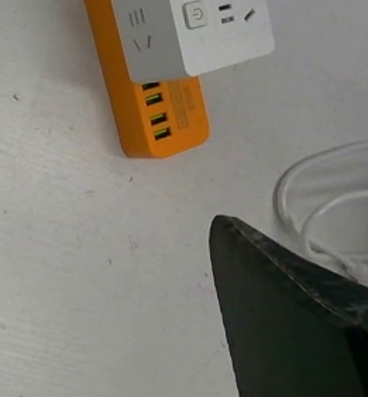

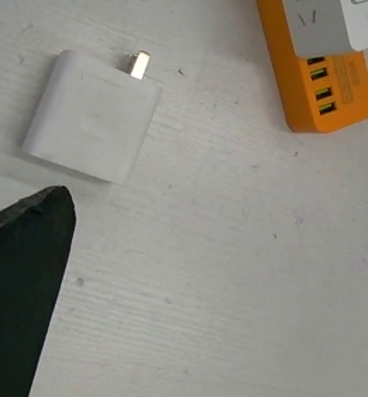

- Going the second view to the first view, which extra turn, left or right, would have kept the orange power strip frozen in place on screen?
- Left
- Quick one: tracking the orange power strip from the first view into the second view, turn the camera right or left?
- Right
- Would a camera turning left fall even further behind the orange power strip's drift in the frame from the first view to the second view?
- Yes
